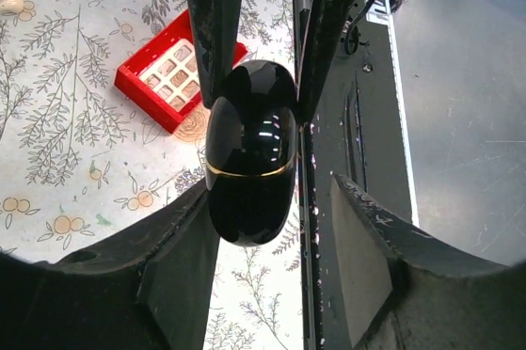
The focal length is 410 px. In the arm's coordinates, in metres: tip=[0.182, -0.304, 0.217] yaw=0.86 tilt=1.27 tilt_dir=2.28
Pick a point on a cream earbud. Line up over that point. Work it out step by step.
Cream earbud: pixel (9, 1)
Going straight down, the gripper lands at: (171, 240)
Gap right in the image ~ -0.143 m
Gap up in the image ~ 0.169 m
Image right, in the arm's axes = (cos(yaw), sin(yaw)) = (cos(0.86), sin(0.86)) = (0.652, 0.758)
Image up, in the arm's axes = (-sin(yaw), cos(yaw)) = (-0.758, 0.652)
Move = gap right * image right + gap up * image up = -0.143 * (0.652, 0.758) + 0.169 * (-0.758, 0.652) = (-0.221, 0.002) m
Goal = tip + move = (0.182, -0.304) + (-0.221, 0.002) = (-0.039, -0.302) m
Length of the move = sqrt((-0.221)**2 + 0.002**2) = 0.221 m
Lined up already (within 0.02 m)? 0.221 >= 0.02, so no
